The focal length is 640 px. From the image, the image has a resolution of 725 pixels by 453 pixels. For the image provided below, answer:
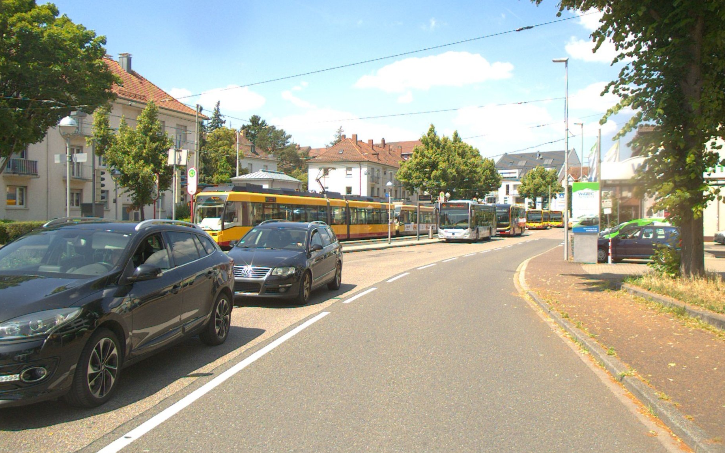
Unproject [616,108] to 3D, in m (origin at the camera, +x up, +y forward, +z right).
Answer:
(2.23, 12.57, 5.04)

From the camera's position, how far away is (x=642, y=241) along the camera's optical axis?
80.5ft

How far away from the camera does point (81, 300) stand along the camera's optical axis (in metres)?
5.07

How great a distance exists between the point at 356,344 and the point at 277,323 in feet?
6.07

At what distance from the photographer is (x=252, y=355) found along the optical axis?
7.22 meters

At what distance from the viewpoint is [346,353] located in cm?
746

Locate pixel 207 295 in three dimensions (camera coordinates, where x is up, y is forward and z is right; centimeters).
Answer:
(-76, 740, -180)

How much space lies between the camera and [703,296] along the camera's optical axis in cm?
1092

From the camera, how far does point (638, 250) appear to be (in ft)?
80.9

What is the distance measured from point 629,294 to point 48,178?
131 feet

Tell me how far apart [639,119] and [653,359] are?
287 inches

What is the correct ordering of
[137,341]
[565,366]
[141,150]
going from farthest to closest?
1. [141,150]
2. [565,366]
3. [137,341]

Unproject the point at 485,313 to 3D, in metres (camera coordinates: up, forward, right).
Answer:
(-1.43, 11.01, 2.13)

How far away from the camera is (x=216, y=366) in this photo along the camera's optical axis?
6.77 meters

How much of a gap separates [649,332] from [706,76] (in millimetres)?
7252

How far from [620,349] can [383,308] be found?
473cm

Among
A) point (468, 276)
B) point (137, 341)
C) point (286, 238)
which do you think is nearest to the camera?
point (137, 341)

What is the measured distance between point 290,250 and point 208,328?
449cm

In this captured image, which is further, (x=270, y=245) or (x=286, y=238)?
(x=286, y=238)

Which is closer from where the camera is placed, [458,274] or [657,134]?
[657,134]

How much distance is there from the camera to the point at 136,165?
32.9m

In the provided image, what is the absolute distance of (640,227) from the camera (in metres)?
25.9

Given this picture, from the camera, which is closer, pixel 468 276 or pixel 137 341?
pixel 137 341
